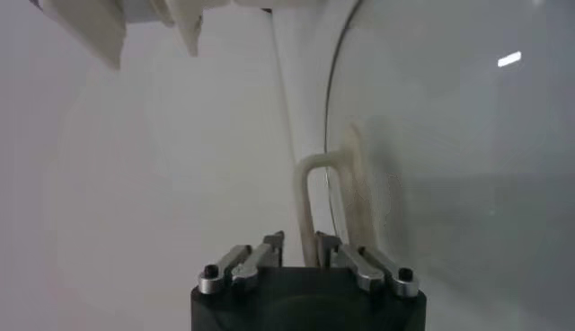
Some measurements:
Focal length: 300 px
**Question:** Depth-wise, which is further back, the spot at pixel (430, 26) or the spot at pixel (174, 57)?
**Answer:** Of the spot at pixel (430, 26) and the spot at pixel (174, 57), the more remote from the camera is the spot at pixel (174, 57).

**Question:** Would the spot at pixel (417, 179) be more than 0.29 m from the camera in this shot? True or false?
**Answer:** False

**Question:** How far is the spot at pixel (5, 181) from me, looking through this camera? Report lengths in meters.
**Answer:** From the viewpoint of this photo, the spot at pixel (5, 181) is 0.476 m away.

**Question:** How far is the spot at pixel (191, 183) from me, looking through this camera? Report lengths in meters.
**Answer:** The spot at pixel (191, 183) lies at roughly 0.522 m from the camera.

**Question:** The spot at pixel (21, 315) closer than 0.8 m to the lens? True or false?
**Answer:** True

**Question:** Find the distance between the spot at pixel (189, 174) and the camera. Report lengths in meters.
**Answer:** The distance from the camera to the spot at pixel (189, 174) is 0.521 m.

